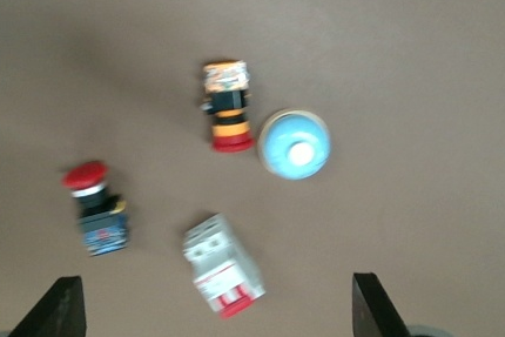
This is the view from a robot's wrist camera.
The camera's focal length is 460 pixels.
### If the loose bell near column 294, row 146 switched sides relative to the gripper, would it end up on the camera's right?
no

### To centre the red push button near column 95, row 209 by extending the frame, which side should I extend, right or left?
left

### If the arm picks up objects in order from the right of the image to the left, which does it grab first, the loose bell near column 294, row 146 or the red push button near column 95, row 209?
the loose bell

